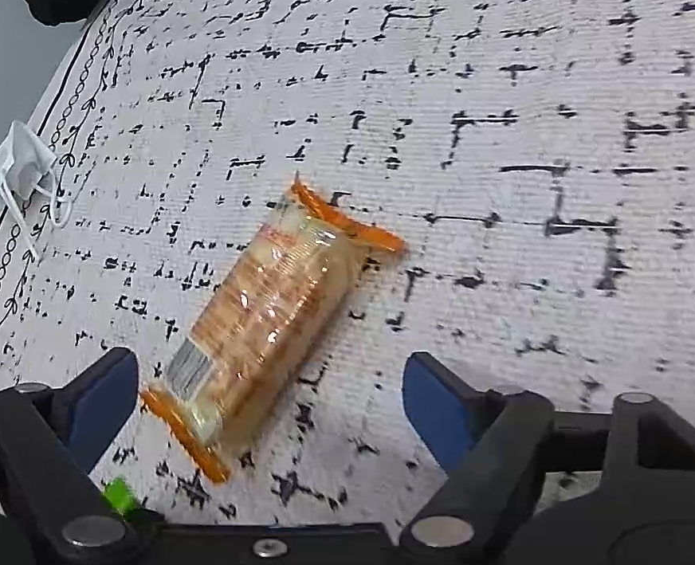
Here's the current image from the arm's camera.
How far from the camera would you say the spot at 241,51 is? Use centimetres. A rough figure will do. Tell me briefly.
Looks like 29 centimetres.
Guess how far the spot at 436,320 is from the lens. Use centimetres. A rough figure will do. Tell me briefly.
Approximately 18 centimetres.
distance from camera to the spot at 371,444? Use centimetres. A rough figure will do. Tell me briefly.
I'd say 18 centimetres.
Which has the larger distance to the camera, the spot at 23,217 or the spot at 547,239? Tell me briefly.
The spot at 23,217 is more distant.
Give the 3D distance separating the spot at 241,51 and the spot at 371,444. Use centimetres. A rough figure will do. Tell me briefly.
Around 21 centimetres, point to point.
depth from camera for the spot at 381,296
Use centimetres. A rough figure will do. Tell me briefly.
I'd say 20 centimetres.
